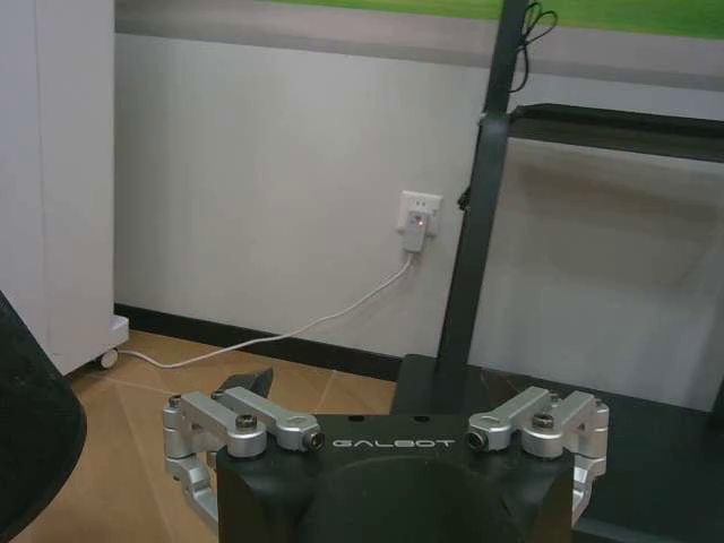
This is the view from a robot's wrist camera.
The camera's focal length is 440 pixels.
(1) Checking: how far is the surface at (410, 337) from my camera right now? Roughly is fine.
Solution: 100 cm or so.
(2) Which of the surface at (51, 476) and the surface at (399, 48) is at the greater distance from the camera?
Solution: That's the surface at (399, 48).
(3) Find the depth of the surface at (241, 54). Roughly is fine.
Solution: About 93 cm.
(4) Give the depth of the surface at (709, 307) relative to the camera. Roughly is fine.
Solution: I'd estimate 88 cm.
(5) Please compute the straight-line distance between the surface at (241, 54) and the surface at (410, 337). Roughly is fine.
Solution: It's about 71 cm.
